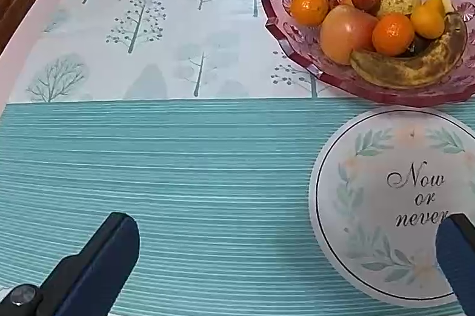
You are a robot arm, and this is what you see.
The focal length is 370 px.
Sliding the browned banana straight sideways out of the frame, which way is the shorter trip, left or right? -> right
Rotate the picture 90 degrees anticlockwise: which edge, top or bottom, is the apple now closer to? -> top
